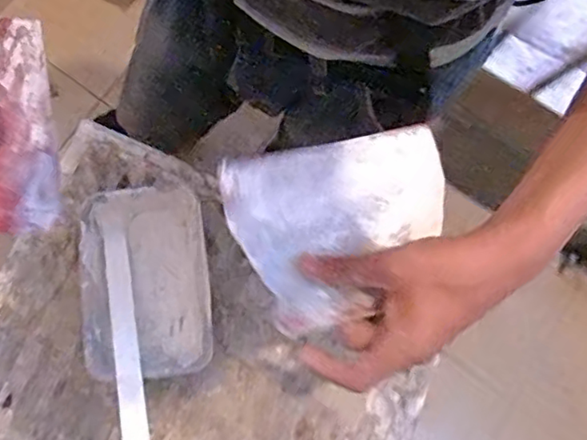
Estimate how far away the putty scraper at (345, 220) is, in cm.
45.2
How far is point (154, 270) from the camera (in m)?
0.560
